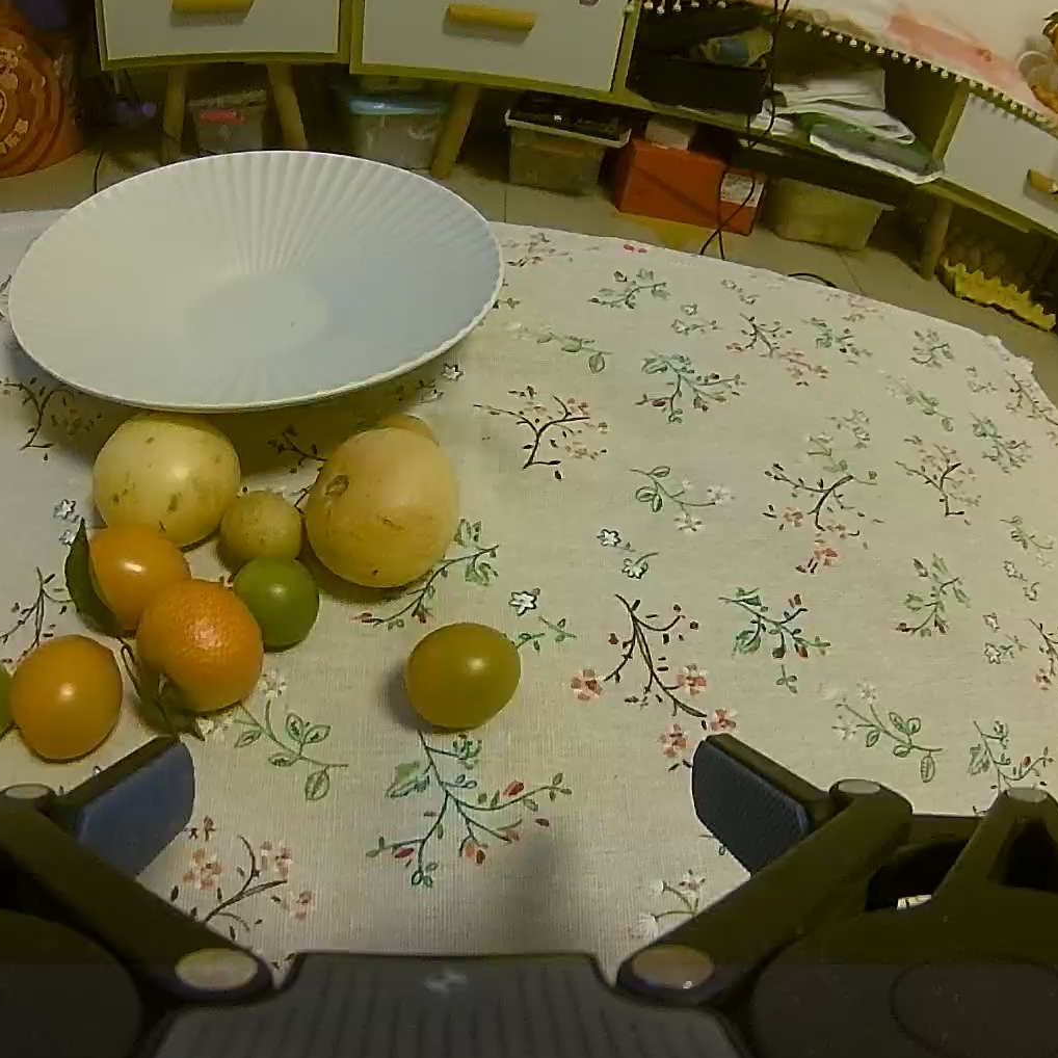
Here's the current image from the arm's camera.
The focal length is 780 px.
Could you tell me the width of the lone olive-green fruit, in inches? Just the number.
1.2
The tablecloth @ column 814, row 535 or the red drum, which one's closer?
tablecloth
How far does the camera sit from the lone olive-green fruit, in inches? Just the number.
8.2
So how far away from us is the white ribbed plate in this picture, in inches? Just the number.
13.1
